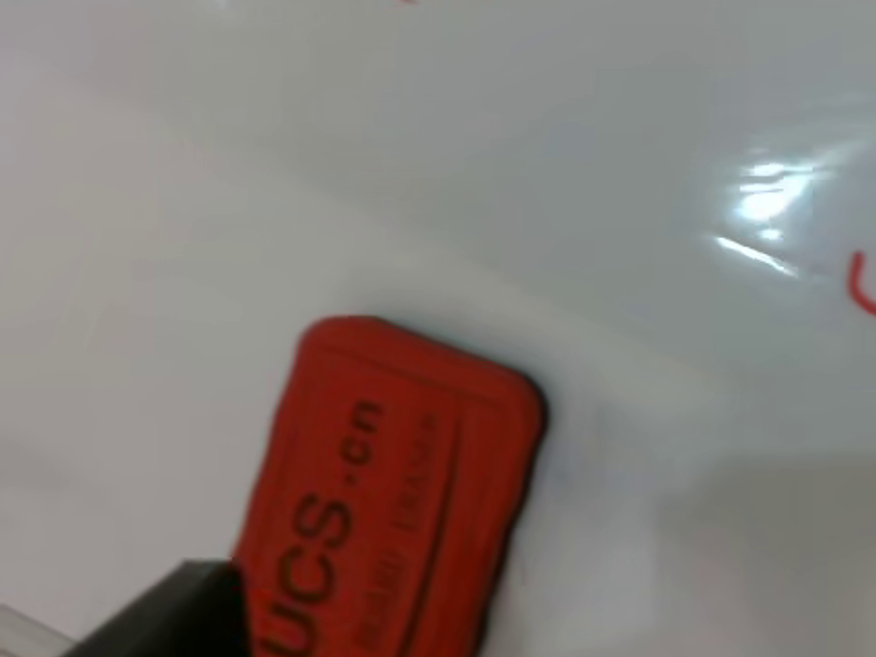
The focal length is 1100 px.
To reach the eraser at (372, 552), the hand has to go left.
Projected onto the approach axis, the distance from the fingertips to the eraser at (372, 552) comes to 11.6 cm.
